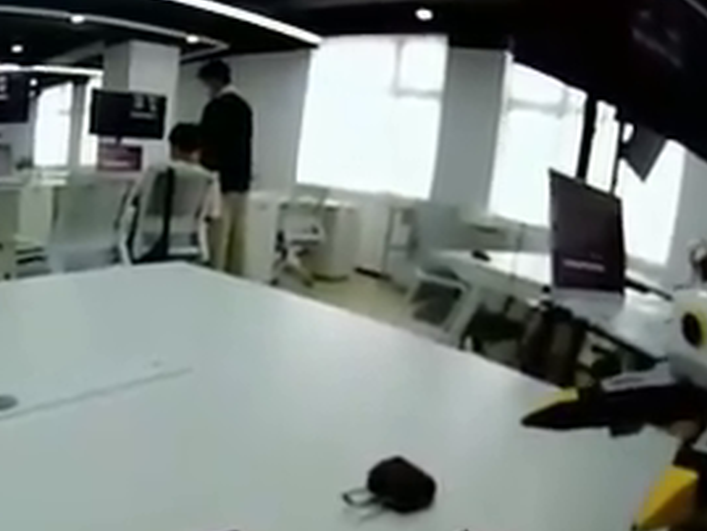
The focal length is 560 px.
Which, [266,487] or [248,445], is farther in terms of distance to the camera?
[248,445]

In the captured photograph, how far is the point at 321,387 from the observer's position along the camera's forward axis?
67.4cm

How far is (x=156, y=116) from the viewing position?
12.963 ft

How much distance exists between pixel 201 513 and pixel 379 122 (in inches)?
206.72

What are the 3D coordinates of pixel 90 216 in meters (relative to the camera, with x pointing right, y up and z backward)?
(-1.184, 0.263, -2.355)

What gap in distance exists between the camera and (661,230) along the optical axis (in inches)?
151.33

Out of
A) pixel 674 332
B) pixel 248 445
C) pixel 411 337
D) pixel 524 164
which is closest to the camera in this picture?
pixel 674 332

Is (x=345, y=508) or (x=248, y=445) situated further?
(x=248, y=445)

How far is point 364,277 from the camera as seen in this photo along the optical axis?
5410mm

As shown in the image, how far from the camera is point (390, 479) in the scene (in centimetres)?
44.0

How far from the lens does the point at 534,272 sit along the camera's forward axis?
2486 millimetres

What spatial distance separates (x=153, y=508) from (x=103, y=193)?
2.332 meters

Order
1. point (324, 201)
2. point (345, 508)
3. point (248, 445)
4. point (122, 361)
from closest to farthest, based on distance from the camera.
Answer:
point (345, 508), point (248, 445), point (122, 361), point (324, 201)

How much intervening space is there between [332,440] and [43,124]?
5955 millimetres

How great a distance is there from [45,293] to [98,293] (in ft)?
0.335

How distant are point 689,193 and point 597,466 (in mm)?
3971

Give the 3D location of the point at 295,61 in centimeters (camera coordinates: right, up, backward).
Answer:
(-53.9, 227.9, -588.0)

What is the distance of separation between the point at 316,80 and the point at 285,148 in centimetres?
83.8

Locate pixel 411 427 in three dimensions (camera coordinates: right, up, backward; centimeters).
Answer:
(6.8, -17.6, -59.9)

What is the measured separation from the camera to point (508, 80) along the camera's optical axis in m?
4.660

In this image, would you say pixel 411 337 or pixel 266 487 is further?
pixel 411 337

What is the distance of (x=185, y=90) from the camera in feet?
20.404

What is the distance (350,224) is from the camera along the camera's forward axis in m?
5.418
